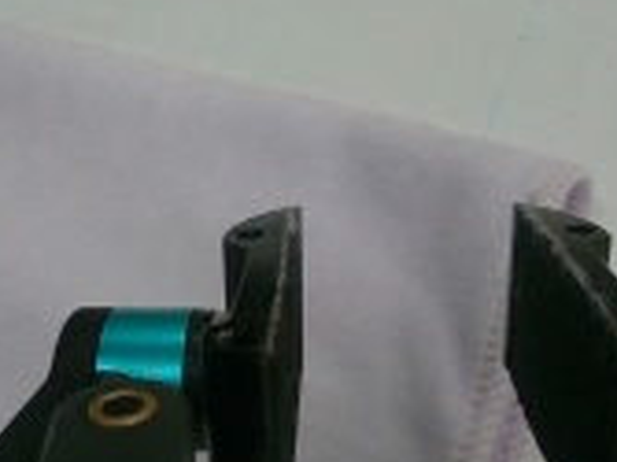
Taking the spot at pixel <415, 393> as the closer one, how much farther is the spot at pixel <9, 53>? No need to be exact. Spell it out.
Seven centimetres
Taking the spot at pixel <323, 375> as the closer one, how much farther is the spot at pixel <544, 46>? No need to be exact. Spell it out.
Four centimetres
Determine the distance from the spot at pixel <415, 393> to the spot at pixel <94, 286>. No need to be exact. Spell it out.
Seven centimetres
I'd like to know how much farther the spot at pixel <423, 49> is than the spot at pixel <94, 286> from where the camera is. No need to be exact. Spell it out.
Three centimetres
